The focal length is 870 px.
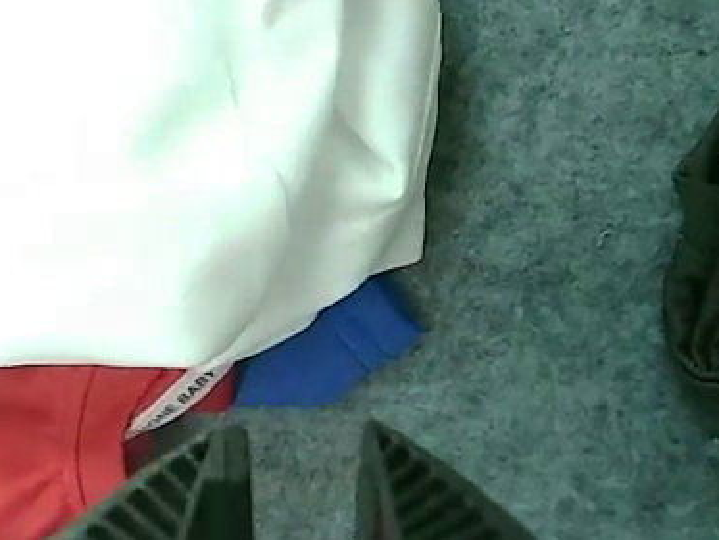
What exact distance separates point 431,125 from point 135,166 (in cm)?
7.9

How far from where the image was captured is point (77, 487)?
217mm

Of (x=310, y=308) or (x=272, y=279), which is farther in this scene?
(x=310, y=308)

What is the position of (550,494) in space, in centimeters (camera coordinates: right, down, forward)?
(5.2, 6.1, 23.9)

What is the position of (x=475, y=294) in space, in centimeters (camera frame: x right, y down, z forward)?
(3.2, 0.7, 24.5)

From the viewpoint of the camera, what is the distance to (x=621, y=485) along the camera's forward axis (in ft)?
0.782

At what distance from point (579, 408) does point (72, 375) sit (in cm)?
13.6

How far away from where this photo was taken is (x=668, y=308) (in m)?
0.241

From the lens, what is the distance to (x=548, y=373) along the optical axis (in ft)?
0.794

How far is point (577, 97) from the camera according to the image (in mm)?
248

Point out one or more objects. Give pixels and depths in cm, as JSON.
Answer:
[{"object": "blue shirt", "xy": [333, 352], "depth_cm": 23.5}]

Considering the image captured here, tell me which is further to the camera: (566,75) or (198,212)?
(566,75)

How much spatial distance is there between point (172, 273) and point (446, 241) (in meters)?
0.099

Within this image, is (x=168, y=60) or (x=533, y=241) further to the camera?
(x=533, y=241)

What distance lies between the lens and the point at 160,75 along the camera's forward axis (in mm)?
172

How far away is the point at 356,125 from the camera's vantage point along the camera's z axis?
19.6 cm

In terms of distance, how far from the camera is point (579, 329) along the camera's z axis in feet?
0.797

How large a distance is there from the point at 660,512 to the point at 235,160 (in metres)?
0.151
